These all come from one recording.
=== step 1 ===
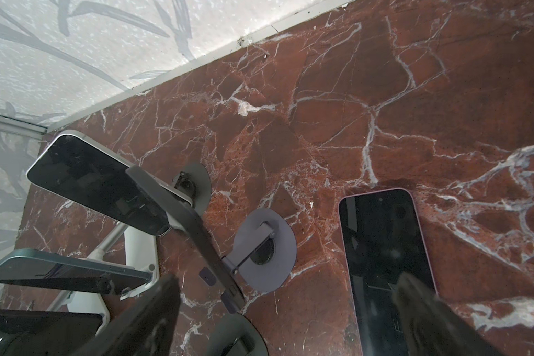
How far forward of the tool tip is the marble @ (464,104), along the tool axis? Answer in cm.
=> 15.7 centimeters
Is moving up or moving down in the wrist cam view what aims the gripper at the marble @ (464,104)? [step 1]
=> Up
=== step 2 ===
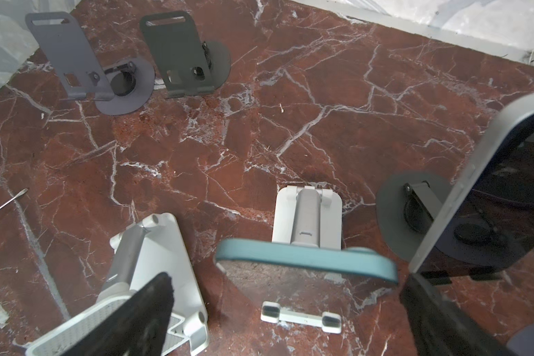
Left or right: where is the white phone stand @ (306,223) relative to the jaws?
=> Right
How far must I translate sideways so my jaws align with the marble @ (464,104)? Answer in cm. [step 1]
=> Right: 17.0 centimeters
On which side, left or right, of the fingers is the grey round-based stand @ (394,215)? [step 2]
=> Right
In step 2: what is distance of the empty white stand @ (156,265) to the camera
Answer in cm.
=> 22.5 centimeters
